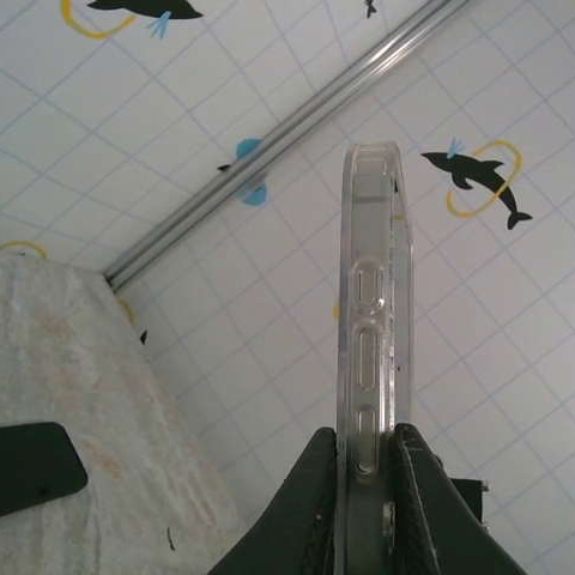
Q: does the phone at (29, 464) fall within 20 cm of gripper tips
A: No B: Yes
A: A
